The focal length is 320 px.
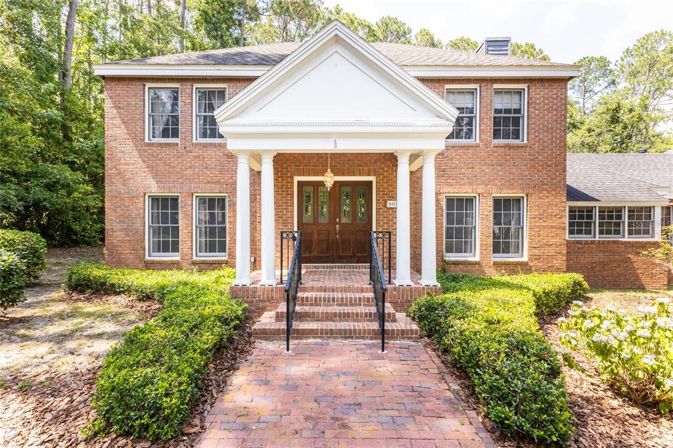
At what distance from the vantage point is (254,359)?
15.7ft

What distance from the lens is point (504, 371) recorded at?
345 cm

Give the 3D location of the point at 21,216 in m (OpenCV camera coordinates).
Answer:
(-14.33, -0.34, 14.49)

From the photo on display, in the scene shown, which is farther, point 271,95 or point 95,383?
point 271,95

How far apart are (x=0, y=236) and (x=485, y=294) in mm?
10062

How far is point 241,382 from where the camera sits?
13.6 ft

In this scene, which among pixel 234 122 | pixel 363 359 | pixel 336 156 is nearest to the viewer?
pixel 363 359

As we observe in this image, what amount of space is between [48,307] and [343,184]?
7.50m

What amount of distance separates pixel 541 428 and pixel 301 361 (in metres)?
2.97

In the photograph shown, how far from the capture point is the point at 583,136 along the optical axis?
2312 cm

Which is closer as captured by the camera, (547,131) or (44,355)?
(44,355)

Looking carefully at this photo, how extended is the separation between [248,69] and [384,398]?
9025mm

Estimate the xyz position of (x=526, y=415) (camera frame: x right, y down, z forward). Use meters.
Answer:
(1.85, 1.87, 3.12)

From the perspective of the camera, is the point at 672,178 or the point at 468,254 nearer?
the point at 468,254

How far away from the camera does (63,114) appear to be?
575 inches

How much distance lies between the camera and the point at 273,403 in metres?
3.69

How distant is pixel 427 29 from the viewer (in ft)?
88.8

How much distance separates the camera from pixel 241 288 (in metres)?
6.55

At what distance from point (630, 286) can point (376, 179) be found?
9.12 metres

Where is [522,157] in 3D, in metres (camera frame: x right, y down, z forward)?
(5.50, -1.97, 9.41)

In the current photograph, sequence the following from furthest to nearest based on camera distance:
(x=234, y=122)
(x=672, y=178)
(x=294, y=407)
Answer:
(x=672, y=178), (x=234, y=122), (x=294, y=407)

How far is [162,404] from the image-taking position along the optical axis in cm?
305

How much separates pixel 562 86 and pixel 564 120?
981mm
